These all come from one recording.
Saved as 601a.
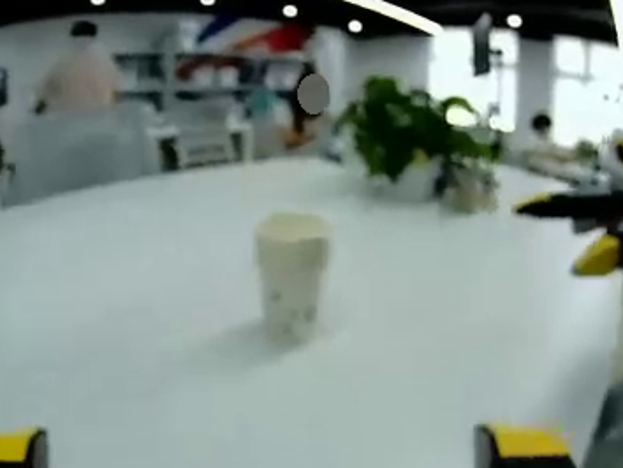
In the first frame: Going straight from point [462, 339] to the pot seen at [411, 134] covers 55.5 centimeters.
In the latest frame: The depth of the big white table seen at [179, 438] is 23.2 centimeters.
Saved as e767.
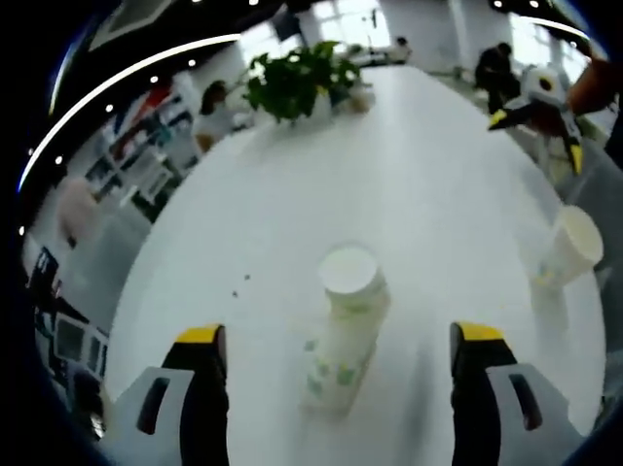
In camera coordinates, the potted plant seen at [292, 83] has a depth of 43.0 centimeters.
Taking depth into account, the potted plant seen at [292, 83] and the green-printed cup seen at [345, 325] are 56.9 centimeters apart.
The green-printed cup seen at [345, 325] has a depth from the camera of 17.2 centimeters.
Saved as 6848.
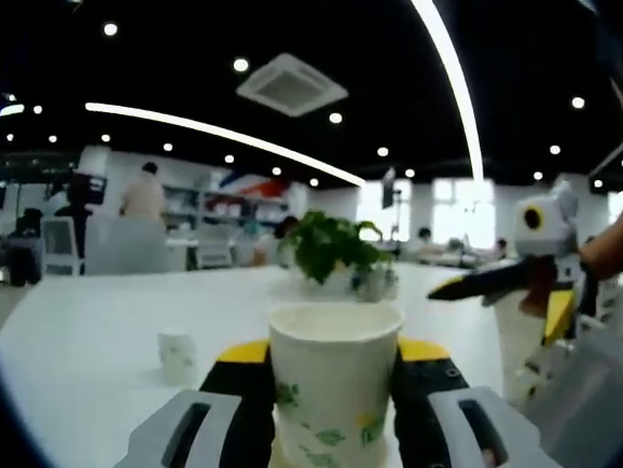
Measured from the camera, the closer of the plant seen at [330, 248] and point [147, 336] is point [147, 336].
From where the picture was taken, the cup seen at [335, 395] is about 7.6 centimeters away.
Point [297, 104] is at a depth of 244.6 centimeters.
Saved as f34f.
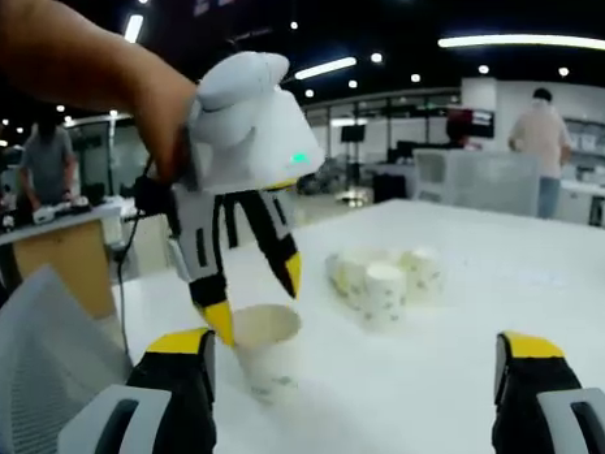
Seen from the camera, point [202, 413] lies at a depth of 7.3 centimeters.
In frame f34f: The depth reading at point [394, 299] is 33.1 centimeters.
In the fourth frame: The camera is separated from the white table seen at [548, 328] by 26.0 centimeters.
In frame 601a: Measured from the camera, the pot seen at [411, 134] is 81.3 centimeters away.
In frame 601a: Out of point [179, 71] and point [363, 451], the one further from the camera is point [179, 71].
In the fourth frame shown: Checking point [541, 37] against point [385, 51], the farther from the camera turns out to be point [385, 51].
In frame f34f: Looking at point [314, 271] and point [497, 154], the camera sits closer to point [314, 271].
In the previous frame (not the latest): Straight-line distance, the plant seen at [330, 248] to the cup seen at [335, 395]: 65.4 centimeters.
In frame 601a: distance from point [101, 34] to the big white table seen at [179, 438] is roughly 553.7 centimeters
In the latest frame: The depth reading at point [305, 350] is 32.9 centimeters.
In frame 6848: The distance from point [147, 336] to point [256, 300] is 38.4 centimeters.
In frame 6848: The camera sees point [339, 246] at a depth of 72.9 centimeters.
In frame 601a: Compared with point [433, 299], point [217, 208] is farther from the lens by 32.6 centimeters.
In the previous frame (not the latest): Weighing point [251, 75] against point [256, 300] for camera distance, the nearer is point [256, 300].
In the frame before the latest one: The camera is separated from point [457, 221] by 453.3 centimeters.
